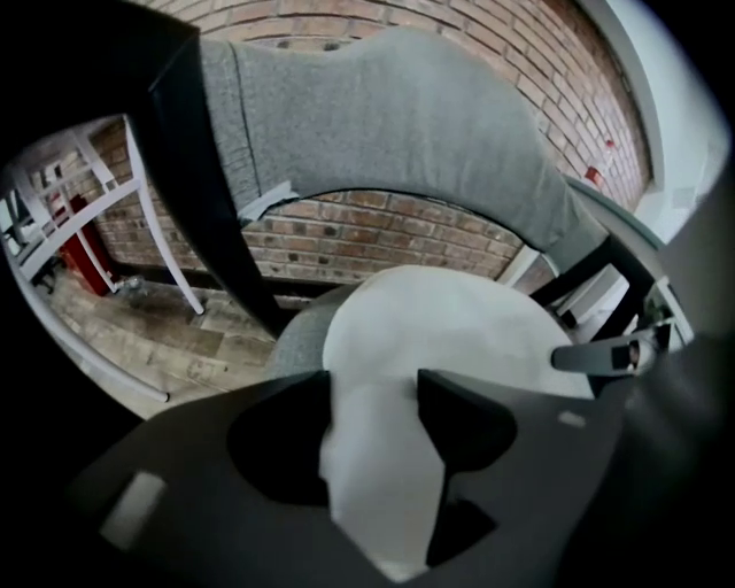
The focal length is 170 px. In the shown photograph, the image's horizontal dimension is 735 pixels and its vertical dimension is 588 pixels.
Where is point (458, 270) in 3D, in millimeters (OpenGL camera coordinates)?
(369, 79, -659)

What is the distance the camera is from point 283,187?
0.112 metres

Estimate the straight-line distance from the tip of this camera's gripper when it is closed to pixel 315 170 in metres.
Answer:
0.168

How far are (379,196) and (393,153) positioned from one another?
27.7cm

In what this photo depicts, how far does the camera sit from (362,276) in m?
0.650

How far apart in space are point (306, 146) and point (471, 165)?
238mm

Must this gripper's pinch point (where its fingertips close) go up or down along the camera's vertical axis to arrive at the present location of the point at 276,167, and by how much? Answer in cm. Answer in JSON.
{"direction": "up", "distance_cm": 13.9}

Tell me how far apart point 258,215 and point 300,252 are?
19.22 inches

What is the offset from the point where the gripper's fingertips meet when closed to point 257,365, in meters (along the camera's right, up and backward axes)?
(-0.380, -0.203, -0.387)

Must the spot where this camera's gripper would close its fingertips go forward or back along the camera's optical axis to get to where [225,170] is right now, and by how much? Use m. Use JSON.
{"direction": "back", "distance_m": 0.043}

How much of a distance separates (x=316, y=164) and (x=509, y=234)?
724mm

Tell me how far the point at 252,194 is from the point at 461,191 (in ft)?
0.916

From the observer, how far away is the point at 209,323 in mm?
531

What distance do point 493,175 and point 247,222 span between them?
33.0 cm

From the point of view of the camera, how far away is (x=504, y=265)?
0.657 m

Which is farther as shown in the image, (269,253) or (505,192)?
(269,253)

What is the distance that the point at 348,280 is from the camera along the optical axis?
662 millimetres

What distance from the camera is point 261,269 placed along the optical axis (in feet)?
1.925

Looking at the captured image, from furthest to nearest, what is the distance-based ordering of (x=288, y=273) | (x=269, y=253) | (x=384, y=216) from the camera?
1. (x=288, y=273)
2. (x=269, y=253)
3. (x=384, y=216)

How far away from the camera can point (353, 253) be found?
571 millimetres

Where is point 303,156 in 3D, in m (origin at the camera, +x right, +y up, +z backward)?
(-0.051, 0.106, -0.113)

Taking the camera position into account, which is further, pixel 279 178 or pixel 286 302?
pixel 286 302

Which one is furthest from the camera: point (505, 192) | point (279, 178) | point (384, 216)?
point (384, 216)

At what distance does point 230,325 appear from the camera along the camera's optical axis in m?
0.551

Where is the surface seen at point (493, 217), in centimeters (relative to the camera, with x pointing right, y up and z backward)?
(22.0, 12.8, -25.5)

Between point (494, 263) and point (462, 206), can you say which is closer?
point (462, 206)

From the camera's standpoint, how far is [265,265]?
57.7 cm
